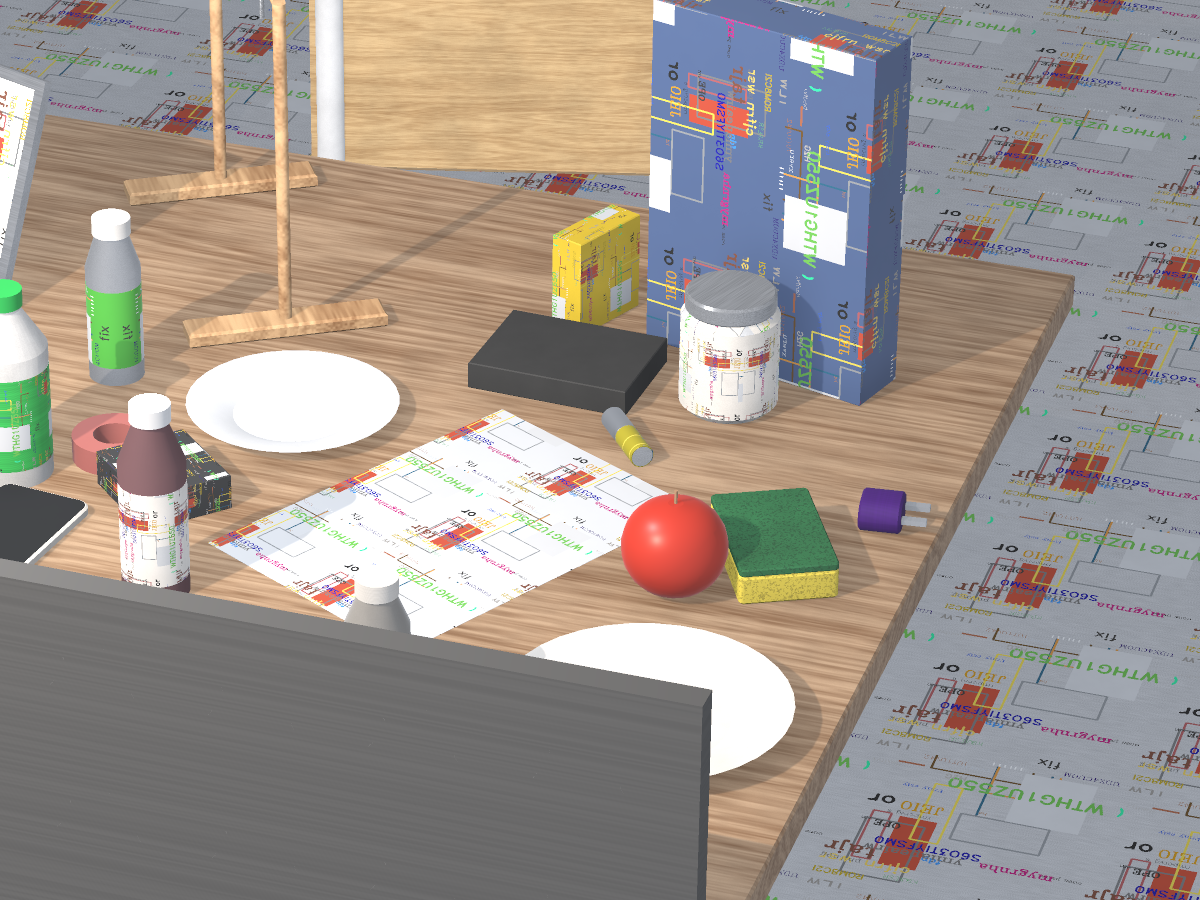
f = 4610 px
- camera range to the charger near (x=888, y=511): 3.38 m
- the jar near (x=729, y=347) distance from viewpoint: 3.49 m
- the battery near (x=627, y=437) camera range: 3.48 m
